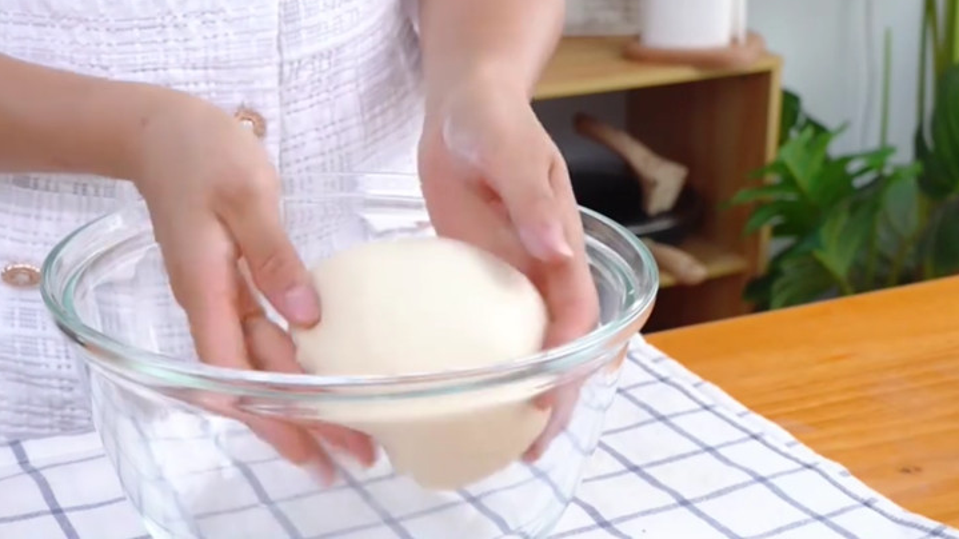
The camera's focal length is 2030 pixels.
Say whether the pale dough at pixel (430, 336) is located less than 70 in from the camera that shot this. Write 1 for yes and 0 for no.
1
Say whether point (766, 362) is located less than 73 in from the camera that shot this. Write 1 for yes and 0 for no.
1
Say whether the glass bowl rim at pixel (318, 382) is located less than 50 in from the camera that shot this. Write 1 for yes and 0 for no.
1
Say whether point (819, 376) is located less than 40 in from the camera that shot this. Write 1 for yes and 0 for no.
0
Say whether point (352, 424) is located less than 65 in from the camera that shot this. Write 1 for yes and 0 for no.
1
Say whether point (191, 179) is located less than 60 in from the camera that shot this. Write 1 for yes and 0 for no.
1
